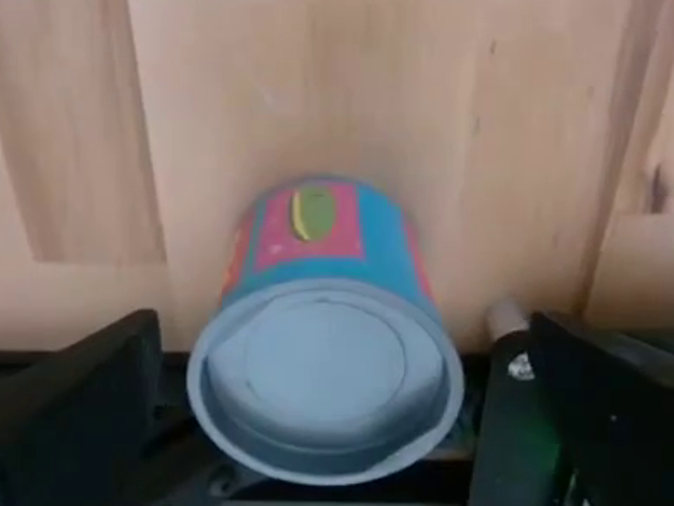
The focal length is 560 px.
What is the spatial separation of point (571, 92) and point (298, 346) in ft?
0.34

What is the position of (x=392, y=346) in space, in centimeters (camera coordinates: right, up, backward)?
(1.3, -2.2, -13.4)

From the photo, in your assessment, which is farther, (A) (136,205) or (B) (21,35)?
(A) (136,205)

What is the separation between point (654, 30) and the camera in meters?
0.15

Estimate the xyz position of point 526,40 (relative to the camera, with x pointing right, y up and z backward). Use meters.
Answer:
(0.051, 0.057, -0.152)

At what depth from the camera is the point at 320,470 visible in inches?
5.81

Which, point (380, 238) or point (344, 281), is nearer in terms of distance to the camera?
point (344, 281)

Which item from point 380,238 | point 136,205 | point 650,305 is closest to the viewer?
point 380,238

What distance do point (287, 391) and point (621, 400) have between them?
8.0cm

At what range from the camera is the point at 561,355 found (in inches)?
3.98

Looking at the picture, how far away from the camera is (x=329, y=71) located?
15.4 centimetres

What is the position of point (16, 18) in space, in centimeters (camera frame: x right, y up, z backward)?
(-8.7, 6.4, -14.4)

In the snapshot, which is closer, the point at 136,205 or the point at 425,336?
the point at 425,336

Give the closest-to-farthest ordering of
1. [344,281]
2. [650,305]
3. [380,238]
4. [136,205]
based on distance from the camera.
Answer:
[344,281] < [380,238] < [136,205] < [650,305]

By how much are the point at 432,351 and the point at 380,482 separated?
0.10 meters

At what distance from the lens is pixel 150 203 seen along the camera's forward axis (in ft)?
0.57

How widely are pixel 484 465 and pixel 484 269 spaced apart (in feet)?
0.22

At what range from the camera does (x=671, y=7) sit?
0.15 m

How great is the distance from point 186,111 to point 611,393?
127 millimetres

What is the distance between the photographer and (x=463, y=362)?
195mm

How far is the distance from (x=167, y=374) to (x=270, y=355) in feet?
0.23

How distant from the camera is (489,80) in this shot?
15.7cm

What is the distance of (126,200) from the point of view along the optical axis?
17.2 cm
